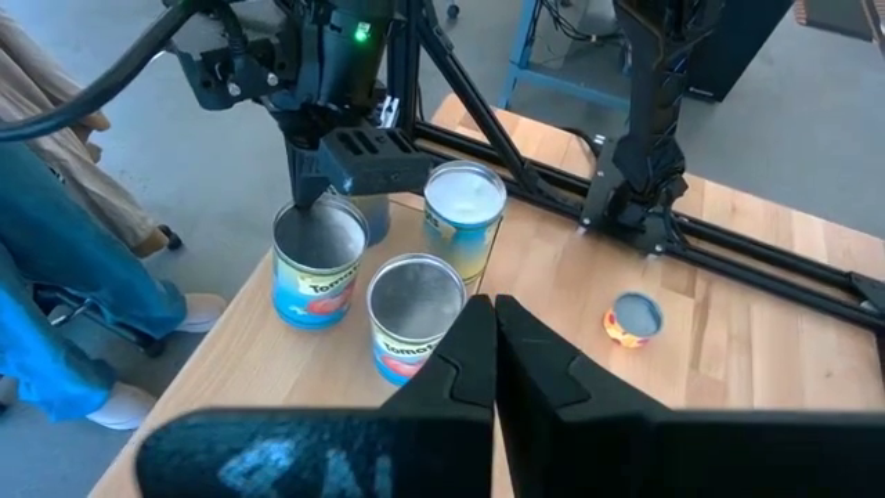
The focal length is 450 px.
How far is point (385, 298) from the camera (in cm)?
30.4
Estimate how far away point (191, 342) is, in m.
1.31
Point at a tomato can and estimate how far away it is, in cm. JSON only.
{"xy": [416, 298], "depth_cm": 30.7}
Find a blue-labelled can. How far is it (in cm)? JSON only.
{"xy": [321, 235], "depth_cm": 32.5}
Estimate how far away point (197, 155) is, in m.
1.71
